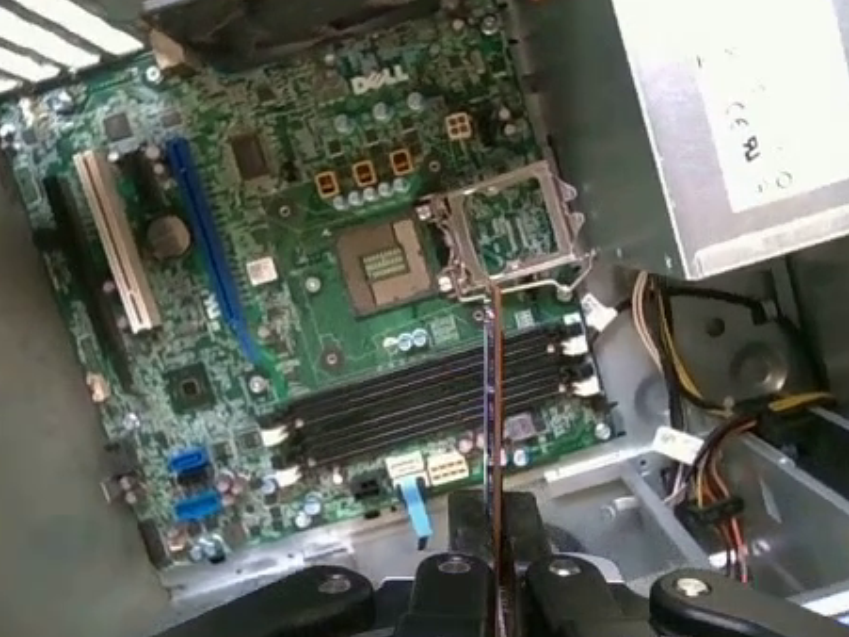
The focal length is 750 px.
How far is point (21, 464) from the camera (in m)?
0.30
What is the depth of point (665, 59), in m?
0.21
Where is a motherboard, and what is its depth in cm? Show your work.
Position in the image: (273, 242)
Endpoints: (73, 342), (570, 192)
Apparent span = sqrt((570 - 73)^2 + (342 - 192)^2) = 519 px
True span: about 25.1 cm
Depth = focal length * true span / apparent span = 750 * 25.1 / 519 = 36.3 cm
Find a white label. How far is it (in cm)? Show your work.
Position in the image: (774, 87)
Endpoints: (699, 77), (841, 45)
Apparent span = sqrt((841 - 699)^2 + (77 - 45)^2) = 146 px
True span: about 4.2 cm
Depth = focal length * true span / apparent span = 750 * 4.2 / 146 = 21.6 cm
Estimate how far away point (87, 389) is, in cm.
37.0
